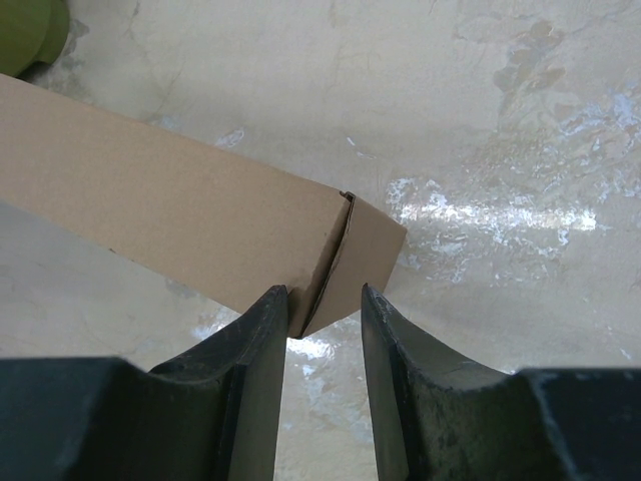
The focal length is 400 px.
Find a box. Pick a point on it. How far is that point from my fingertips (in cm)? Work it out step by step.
Where the fingertips would meet: at (324, 294), depth ≈ 14.9 cm
Box: at (225, 224), depth ≈ 16.1 cm
Ahead = object depth - fingertip depth = 16.1 - 14.9 = 1.2 cm
Right of the fingertips ≈ -4.1 cm
Down from the fingertips ≈ -2.7 cm
Distance = √(ahead² + right² + down²) = √(1.2² + (-4.1)² + (-2.7)²) = 5.1 cm
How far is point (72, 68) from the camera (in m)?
0.436
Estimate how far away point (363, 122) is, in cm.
33.3
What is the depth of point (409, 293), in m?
0.318
